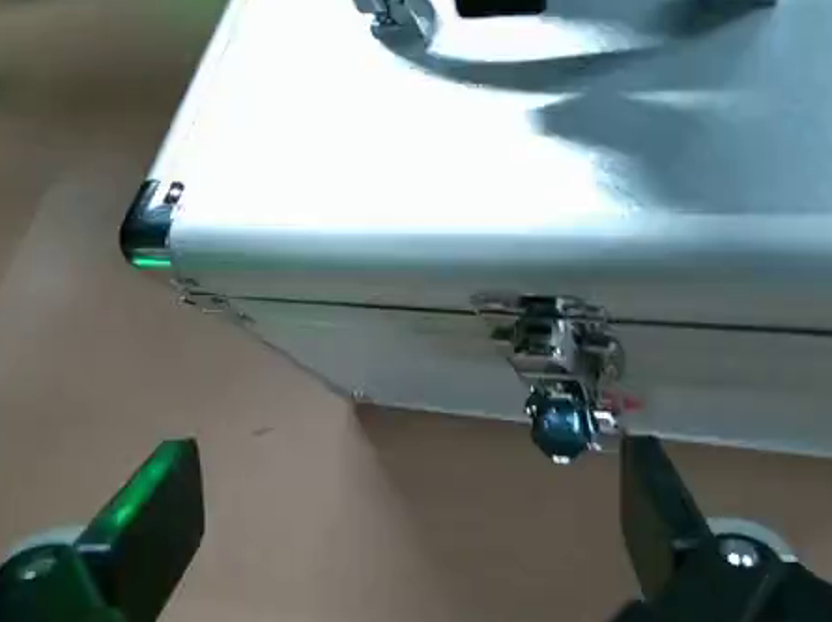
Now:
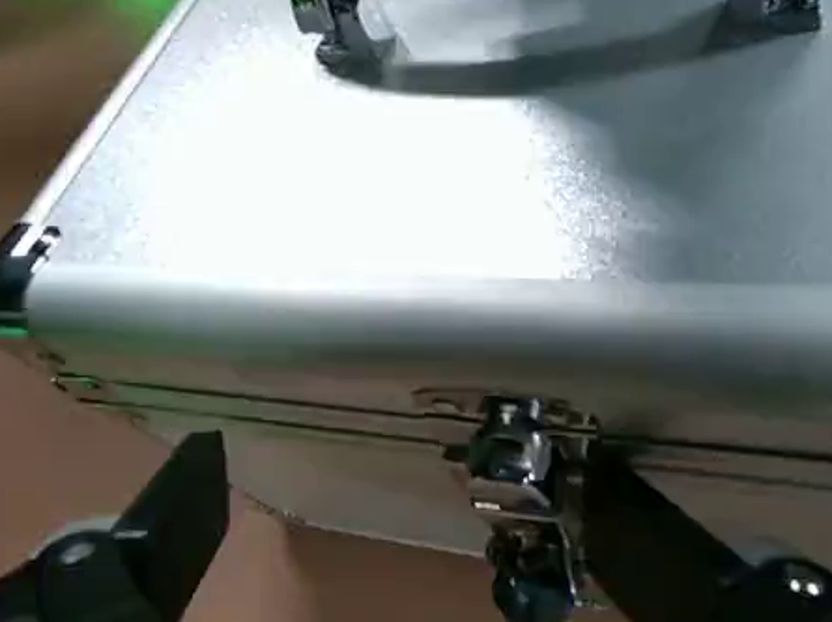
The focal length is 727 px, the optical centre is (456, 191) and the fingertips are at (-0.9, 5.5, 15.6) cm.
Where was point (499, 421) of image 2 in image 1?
[533, 314]
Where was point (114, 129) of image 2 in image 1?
[210, 92]
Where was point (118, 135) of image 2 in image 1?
[214, 97]
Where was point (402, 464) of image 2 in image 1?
[459, 343]
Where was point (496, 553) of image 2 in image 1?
[533, 405]
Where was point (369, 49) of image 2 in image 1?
[415, 26]
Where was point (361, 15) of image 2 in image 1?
[407, 0]
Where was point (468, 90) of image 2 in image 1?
[499, 65]
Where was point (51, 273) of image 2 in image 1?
[188, 220]
